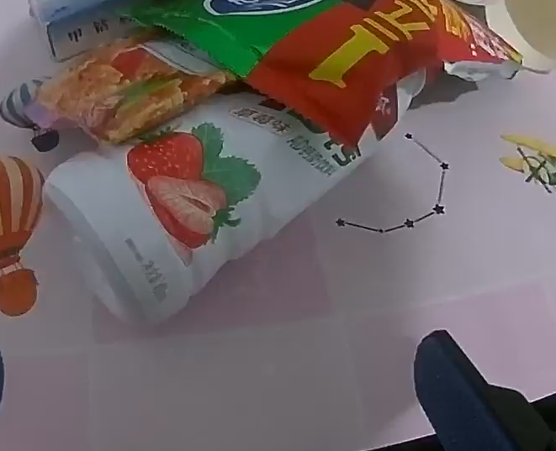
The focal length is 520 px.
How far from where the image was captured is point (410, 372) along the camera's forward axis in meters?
0.19

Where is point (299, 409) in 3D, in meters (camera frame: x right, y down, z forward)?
(0.009, 0.068, 0.182)

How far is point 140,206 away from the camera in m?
0.15

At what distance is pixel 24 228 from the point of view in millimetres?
220

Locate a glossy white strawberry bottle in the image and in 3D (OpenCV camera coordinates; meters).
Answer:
(200,202), at (-0.025, -0.007, 0.164)

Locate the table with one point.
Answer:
(413, 331)

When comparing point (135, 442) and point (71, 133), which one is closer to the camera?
point (135, 442)

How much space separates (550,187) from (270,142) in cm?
16.3

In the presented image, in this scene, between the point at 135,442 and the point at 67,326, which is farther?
the point at 67,326

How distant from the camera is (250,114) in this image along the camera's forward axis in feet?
0.58

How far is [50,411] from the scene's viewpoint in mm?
175

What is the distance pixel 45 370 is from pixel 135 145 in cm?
9.8

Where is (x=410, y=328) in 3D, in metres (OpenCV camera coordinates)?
(0.054, 0.042, 0.202)

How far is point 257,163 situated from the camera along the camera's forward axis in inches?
6.84

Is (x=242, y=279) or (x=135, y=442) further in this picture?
(x=242, y=279)

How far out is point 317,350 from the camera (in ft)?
0.64

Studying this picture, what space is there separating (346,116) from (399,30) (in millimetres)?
36

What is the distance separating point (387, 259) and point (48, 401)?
0.15 metres

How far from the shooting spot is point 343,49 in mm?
167
